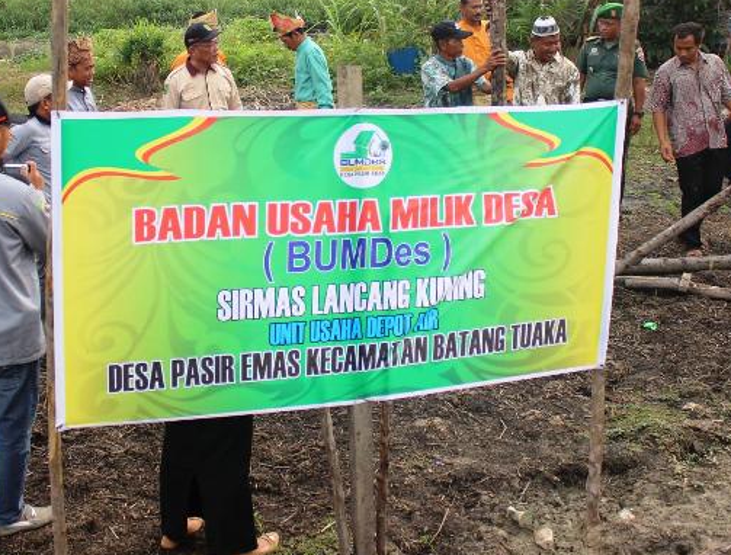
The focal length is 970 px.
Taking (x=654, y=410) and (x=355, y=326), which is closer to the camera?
(x=355, y=326)

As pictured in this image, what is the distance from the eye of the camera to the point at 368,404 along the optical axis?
3303 mm

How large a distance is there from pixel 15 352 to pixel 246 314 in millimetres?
979

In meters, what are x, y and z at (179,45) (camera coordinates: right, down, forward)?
(-3.88, -4.84, 20.11)

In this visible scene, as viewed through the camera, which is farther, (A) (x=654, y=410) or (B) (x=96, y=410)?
(A) (x=654, y=410)

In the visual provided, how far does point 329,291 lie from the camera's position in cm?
311

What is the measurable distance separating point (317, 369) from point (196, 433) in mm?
516

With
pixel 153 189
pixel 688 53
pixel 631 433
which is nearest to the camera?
pixel 153 189

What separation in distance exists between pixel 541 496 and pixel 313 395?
4.72 feet

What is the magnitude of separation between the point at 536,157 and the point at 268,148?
0.96 meters

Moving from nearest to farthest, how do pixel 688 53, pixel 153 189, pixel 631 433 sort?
pixel 153 189, pixel 631 433, pixel 688 53

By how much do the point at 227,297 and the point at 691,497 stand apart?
2282 mm

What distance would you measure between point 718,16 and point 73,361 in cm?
1443

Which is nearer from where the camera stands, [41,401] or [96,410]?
[96,410]

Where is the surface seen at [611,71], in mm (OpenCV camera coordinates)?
(1794, -1504, 7154)

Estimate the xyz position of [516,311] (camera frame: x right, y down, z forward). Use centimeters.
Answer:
(53, 12, 340)

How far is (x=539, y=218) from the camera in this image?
3392mm

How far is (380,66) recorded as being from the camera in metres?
15.0

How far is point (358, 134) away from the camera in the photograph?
305cm

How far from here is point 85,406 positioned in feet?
9.59

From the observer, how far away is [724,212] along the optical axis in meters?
8.55

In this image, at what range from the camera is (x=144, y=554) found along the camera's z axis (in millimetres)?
3571

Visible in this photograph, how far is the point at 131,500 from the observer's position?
3.97m
